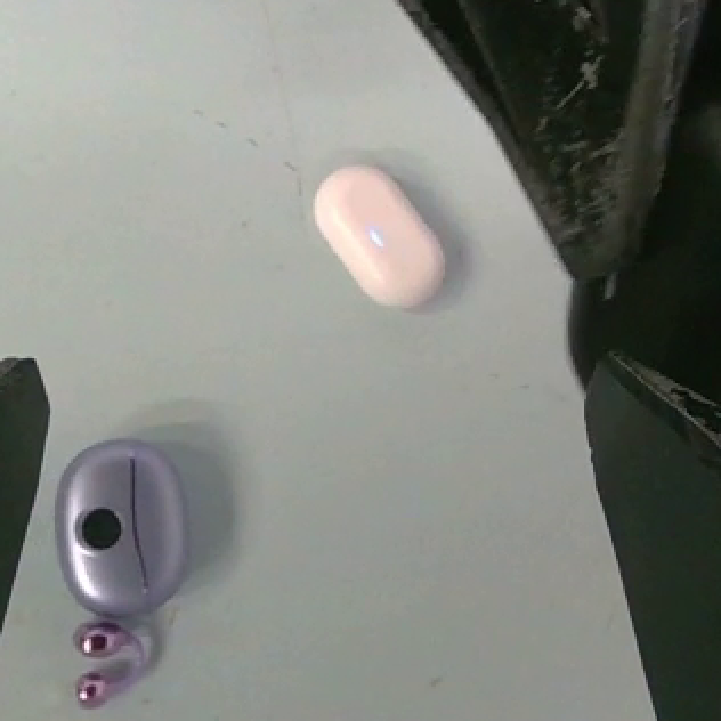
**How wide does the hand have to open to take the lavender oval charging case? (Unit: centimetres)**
It measures about 4.5 cm.

